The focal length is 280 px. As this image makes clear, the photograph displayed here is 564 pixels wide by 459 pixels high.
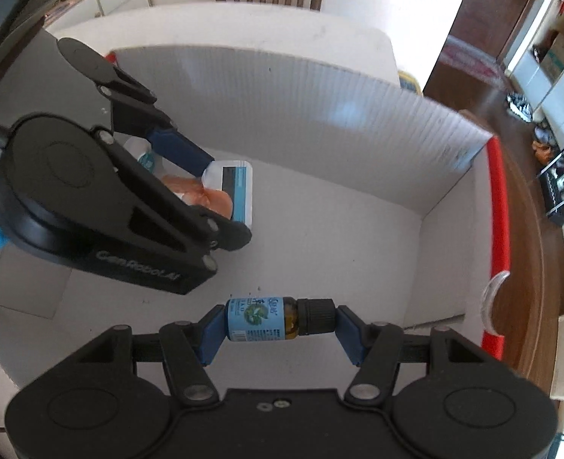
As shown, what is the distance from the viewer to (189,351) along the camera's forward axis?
0.238 feet

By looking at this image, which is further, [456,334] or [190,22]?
[190,22]

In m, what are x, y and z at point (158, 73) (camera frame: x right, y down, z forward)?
(-0.095, -0.122, 0.177)

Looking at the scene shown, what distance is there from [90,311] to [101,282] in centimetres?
2.3

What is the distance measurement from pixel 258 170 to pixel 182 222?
0.123 m

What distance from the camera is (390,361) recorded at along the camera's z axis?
0.067 metres

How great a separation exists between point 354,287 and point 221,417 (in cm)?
15.0

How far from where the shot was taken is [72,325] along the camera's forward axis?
0.158 metres

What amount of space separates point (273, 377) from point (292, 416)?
0.119 metres

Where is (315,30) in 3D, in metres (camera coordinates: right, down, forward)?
(0.042, -0.265, 0.304)

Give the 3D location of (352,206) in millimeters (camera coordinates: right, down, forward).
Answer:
(52, -18, 203)

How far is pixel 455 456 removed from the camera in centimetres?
3.0

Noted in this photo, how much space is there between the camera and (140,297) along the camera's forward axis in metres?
0.169

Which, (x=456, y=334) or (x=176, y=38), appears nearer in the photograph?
(x=456, y=334)

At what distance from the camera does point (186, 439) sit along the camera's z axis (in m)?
0.039

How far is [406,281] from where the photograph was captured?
0.186 metres

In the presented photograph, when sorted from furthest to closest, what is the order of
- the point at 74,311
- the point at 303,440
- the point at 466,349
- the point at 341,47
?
the point at 341,47 > the point at 74,311 > the point at 466,349 > the point at 303,440

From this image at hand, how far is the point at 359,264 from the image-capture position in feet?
0.616

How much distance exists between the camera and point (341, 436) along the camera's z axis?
4.1cm

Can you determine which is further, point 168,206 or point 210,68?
point 210,68

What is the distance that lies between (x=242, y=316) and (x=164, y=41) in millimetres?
383

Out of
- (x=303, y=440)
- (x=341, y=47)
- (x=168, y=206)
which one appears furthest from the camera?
(x=341, y=47)

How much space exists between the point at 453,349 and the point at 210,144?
22.5 centimetres
